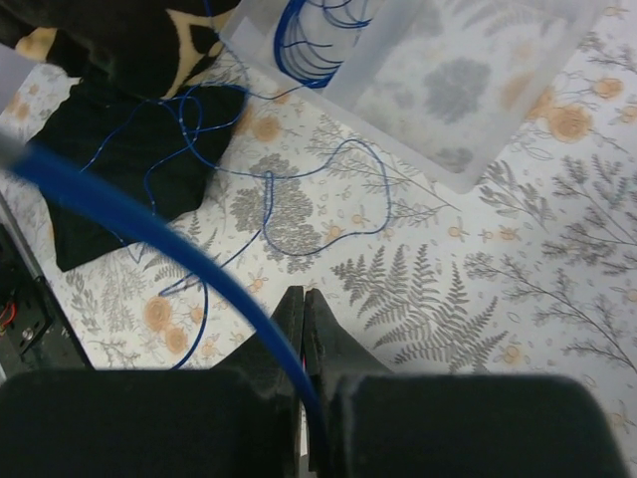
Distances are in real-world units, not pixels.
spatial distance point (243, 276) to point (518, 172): 11 in
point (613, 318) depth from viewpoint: 13 in
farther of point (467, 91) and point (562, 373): Point (467, 91)
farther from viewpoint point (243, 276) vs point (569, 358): Point (243, 276)
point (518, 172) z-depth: 14 in
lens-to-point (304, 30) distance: 18 in
